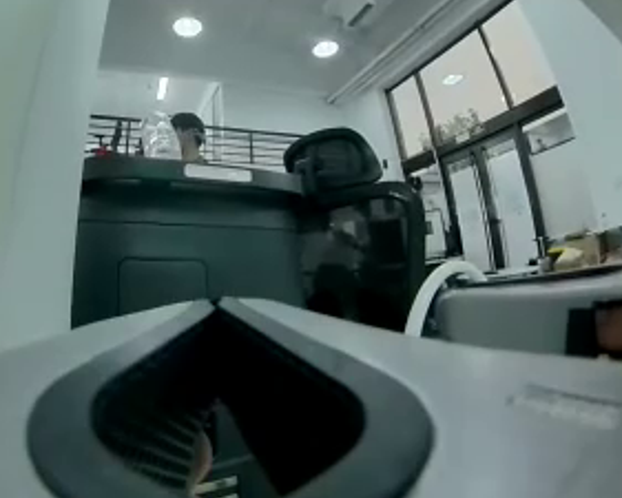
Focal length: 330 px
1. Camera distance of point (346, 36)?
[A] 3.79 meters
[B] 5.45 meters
B
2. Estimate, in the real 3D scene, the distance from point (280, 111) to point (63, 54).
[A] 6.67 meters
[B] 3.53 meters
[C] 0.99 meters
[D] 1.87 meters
A
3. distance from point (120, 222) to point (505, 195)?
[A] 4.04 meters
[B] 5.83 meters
B
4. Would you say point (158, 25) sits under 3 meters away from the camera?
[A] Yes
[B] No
B
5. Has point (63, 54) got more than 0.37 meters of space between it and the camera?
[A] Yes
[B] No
B
